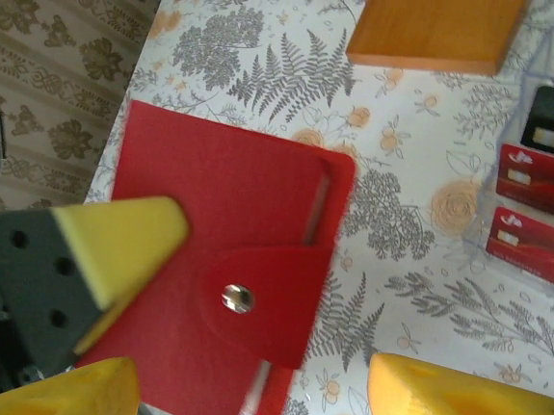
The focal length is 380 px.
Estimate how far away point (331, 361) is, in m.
0.30
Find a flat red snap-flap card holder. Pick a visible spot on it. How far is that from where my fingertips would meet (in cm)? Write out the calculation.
Where the fingertips would meet: pixel (253, 374), depth ≈ 9.3 cm
Flat red snap-flap card holder: pixel (225, 249), depth ≈ 13.0 cm
Ahead = object depth − fingertip depth = 13.0 − 9.3 = 3.7 cm
Right of the fingertips ≈ -0.9 cm
Down from the fingertips ≈ -2.9 cm
Distance = √(ahead² + right² + down²) = √(3.7² + (-0.9)² + (-2.9)²) = 4.8 cm
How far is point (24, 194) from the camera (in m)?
0.60
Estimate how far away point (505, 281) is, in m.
0.24
